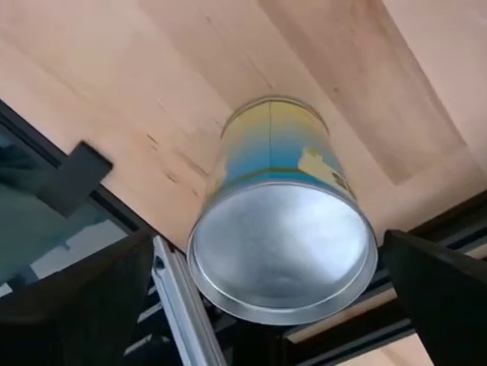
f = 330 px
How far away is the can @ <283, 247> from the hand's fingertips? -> It measures 0.008m.
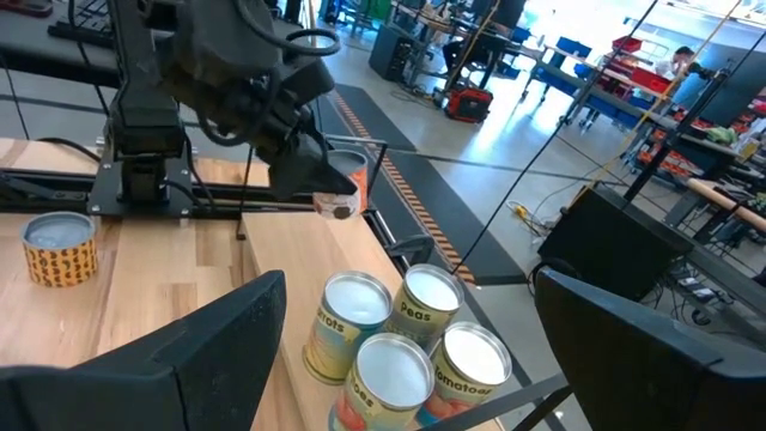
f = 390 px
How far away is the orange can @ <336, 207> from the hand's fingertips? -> It measures 0.327m.
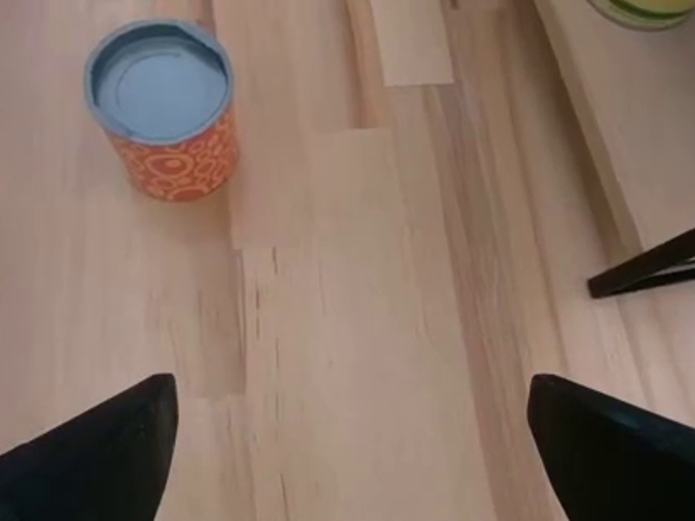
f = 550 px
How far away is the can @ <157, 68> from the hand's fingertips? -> It measures 0.203m.
